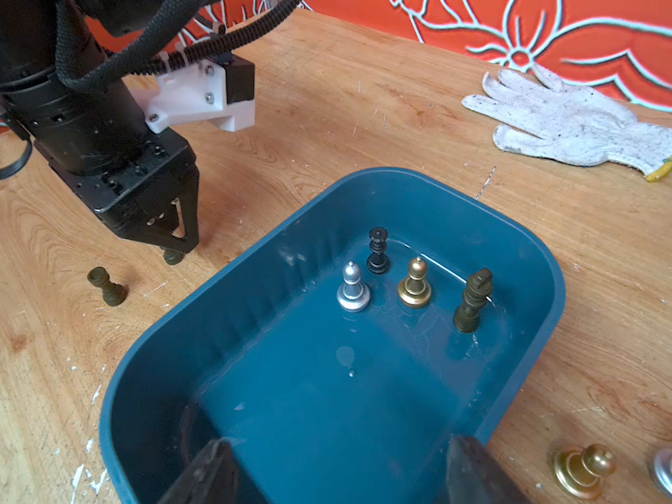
Looking at the image, does the white glove sit to the right of the end effector? Return a boolean.
true

Moving forward 7.9 centimeters along where it's aimed, does the hand stay short of the silver pawn at (353, 292)? Return a boolean.
true

Give the along-axis distance from the fingertip plane to the white glove. Roughly is fine.
33 centimeters

For the white glove, give the up-or-down offset from the gripper's boresight in the wrist image. Roughly is fine.
up by 2 centimeters

